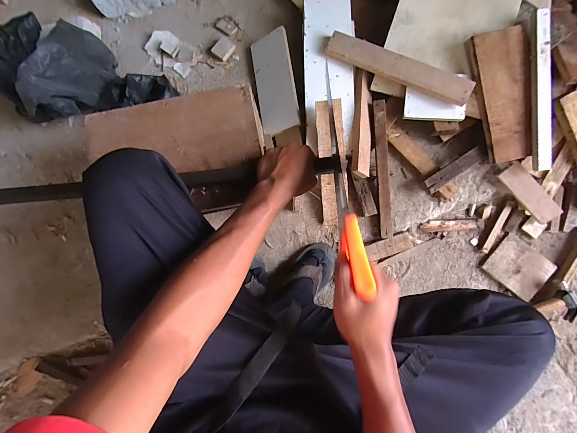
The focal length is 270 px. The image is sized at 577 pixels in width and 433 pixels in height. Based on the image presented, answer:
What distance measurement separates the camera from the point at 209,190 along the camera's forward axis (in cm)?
49.0

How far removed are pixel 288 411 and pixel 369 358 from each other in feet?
0.44

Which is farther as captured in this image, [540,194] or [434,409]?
[540,194]

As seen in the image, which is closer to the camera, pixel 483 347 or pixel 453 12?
pixel 483 347

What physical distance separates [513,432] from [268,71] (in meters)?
1.06

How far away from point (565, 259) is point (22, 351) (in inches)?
53.67

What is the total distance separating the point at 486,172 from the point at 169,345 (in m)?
0.78

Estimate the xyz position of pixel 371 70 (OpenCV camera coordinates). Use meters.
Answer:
(0.196, -0.346, 0.652)

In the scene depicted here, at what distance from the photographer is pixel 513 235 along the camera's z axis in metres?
0.69

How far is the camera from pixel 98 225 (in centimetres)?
34.4

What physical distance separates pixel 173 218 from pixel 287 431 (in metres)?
0.30

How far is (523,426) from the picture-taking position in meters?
0.66

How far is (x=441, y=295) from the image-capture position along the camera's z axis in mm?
487

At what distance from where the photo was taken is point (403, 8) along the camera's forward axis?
646 mm

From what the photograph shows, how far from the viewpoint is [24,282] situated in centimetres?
70.2

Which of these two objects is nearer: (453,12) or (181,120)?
(181,120)

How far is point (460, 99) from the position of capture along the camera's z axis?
0.60 meters

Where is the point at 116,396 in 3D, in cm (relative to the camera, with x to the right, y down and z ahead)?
(-12.4, 12.9, 19.7)

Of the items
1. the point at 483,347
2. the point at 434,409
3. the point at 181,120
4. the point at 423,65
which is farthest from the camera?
the point at 423,65

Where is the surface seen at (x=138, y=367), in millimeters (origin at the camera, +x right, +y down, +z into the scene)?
(-121, 121, 220)

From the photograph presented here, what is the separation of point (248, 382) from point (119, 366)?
6.76 inches

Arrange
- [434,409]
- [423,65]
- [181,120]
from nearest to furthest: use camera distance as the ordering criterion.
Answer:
[434,409] → [181,120] → [423,65]

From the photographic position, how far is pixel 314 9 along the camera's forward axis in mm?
685
